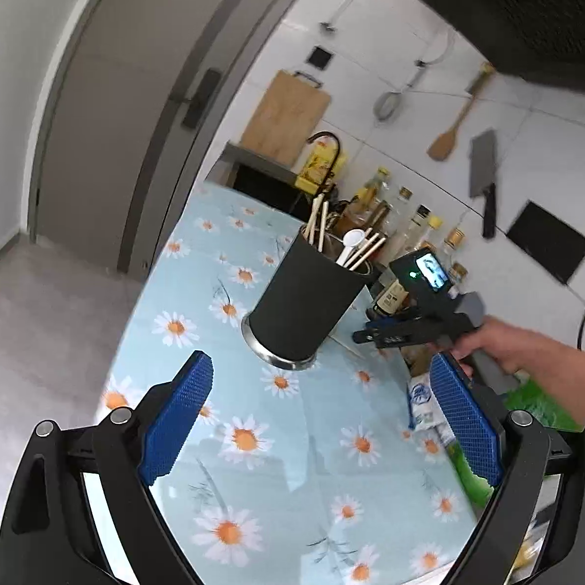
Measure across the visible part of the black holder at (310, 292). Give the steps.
Real size ≈ 19.2 cm
Edge pixels: (263, 359), (341, 243)
Size in the image = √((341 - 263)² + (359 - 243)²) = 140 px
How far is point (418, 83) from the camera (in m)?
1.032
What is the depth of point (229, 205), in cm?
74.3
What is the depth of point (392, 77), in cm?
113.1
